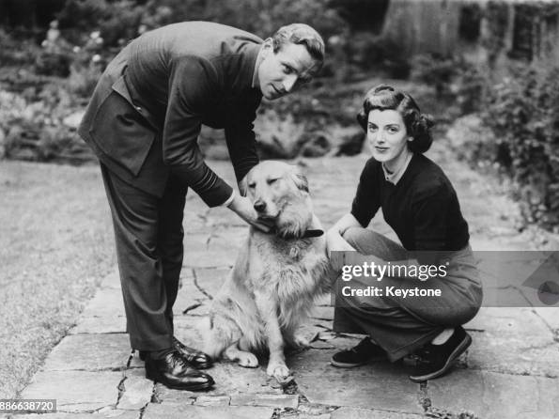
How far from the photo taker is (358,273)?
11.1 ft

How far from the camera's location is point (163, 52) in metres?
3.04

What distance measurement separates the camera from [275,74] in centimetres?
294

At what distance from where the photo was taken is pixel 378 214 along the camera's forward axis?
6.32 metres

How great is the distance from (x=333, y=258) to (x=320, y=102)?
21.1ft

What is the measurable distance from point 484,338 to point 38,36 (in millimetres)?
8636

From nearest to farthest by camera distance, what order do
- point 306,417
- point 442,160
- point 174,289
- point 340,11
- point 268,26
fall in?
point 306,417
point 174,289
point 442,160
point 268,26
point 340,11

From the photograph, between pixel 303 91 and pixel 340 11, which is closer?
pixel 303 91

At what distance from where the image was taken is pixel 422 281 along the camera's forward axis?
10.8 feet

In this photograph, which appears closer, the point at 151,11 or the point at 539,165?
the point at 539,165

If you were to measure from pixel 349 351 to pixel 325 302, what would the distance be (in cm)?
93

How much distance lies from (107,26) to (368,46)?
413 centimetres

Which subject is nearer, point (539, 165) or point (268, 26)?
point (539, 165)

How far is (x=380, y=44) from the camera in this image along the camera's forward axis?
11368 mm

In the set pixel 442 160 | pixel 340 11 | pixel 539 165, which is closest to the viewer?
pixel 539 165

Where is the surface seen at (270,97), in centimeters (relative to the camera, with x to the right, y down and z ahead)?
(-4, -49, 304)

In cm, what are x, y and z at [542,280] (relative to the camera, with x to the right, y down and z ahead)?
(178, 48, 470)

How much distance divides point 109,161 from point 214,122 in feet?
1.78

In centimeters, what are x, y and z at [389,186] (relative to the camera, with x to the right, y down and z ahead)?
(53, -11, 336)

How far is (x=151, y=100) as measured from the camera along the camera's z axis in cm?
315

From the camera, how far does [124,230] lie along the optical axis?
323cm

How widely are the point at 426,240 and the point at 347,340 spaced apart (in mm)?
972

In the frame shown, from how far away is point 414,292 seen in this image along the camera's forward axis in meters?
3.28
